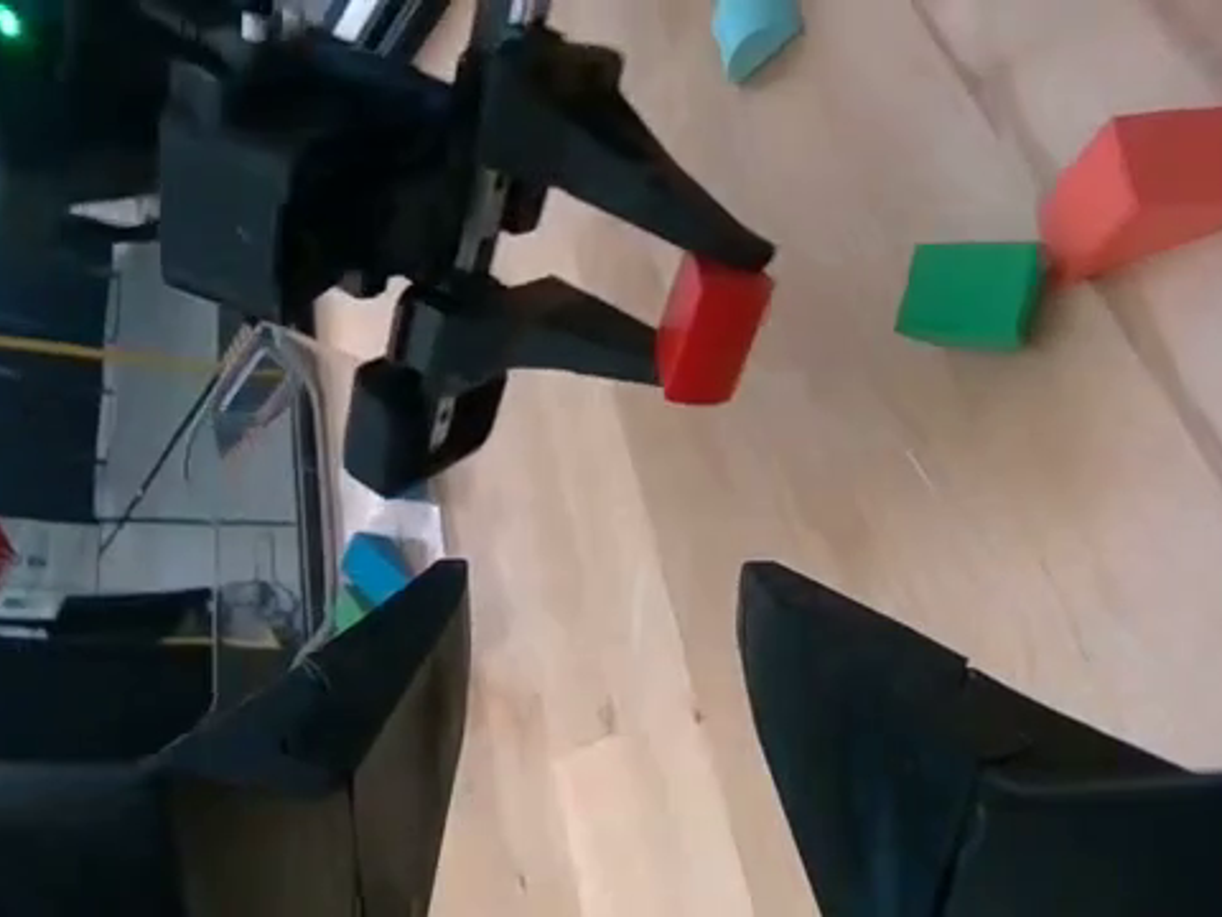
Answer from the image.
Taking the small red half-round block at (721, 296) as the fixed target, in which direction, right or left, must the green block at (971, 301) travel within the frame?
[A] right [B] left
B
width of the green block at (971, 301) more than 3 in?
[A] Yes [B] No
B
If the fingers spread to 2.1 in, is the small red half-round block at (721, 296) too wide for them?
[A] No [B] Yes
A
